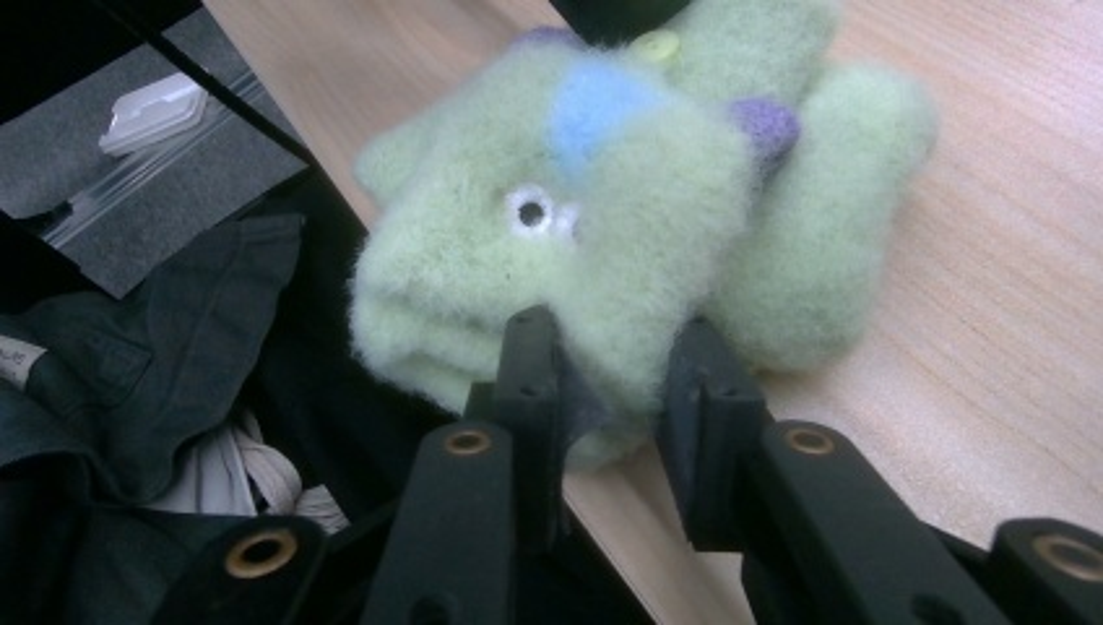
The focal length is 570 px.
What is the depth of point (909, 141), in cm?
10.2
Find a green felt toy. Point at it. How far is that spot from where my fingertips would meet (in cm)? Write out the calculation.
Where the fingertips would meet: at (595, 345), depth ≈ 11.2 cm
Green felt toy: at (649, 183), depth ≈ 9.1 cm
Ahead = object depth - fingertip depth = 9.1 - 11.2 = -2.1 cm
Right of the fingertips ≈ 0.7 cm
Down from the fingertips ≈ -2.7 cm
Straight-line distance = √(ahead² + right² + down²) = √((-2.1)² + 0.7² + (-2.7)²) = 3.5 cm
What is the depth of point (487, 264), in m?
0.10
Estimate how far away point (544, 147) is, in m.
0.10
